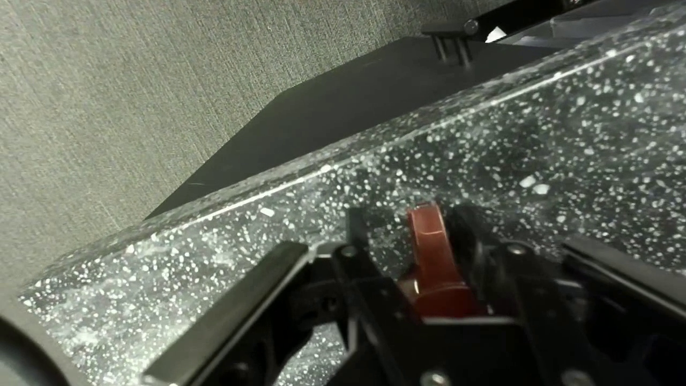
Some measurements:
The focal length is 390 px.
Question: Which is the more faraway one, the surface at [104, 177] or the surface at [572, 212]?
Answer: The surface at [104, 177], it's more distant.

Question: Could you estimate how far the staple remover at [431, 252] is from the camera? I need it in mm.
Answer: 151 mm.

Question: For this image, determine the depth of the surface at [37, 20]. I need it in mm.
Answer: The surface at [37, 20] sits about 945 mm away.

